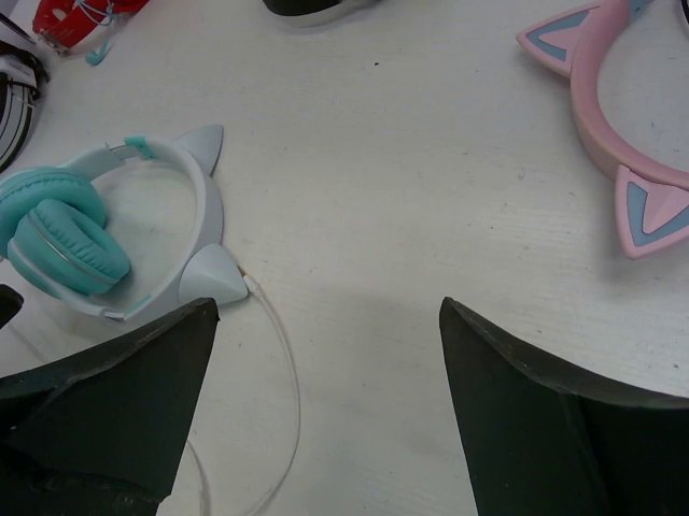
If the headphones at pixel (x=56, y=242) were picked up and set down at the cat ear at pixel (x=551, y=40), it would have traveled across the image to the right.
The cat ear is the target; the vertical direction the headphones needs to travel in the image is up.
